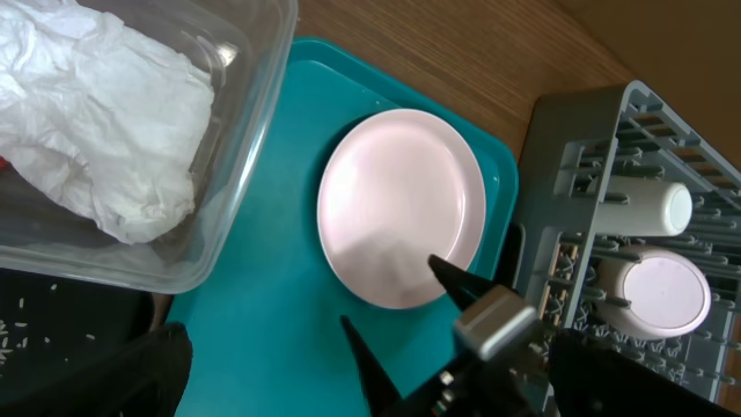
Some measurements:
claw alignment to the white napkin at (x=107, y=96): left by 16.3 centimeters; up by 3.4 centimeters
